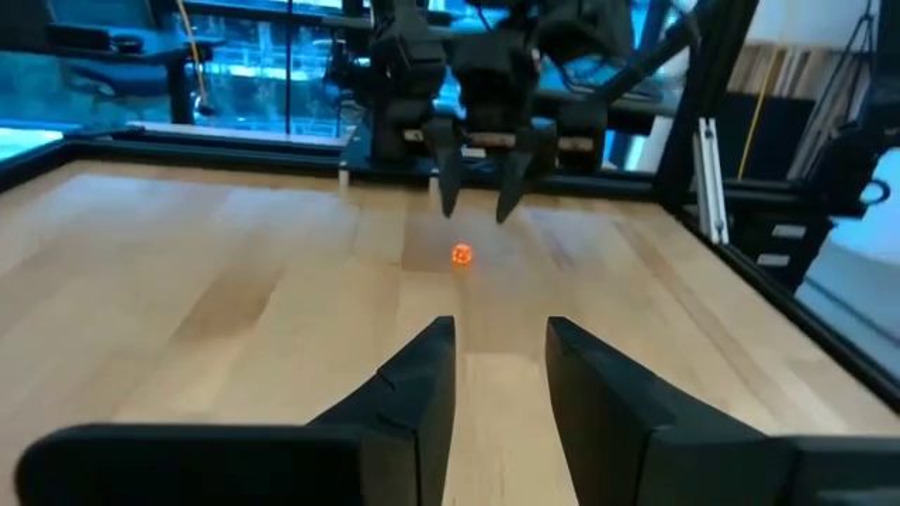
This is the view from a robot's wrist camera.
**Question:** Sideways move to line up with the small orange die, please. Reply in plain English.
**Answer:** The left/right displacement of the small orange die relative to the tool tip is 0.2 in left.

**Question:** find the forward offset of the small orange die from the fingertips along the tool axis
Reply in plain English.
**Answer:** The gripper's remaining advance to be level with the small orange die is 12.0 in.

